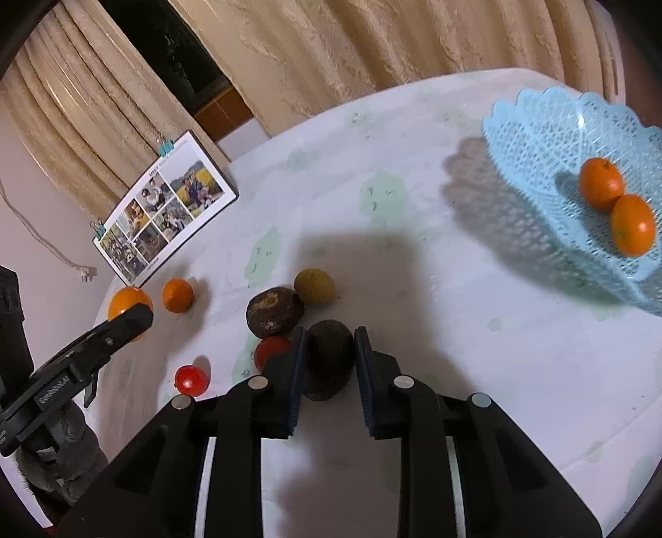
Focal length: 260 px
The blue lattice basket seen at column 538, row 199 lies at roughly 3 inches from the camera.
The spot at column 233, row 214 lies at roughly 13 inches from the camera.
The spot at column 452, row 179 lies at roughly 7 inches from the camera.
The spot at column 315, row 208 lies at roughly 10 inches from the camera.
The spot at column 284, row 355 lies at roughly 4 inches from the camera.
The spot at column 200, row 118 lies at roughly 23 inches from the camera.
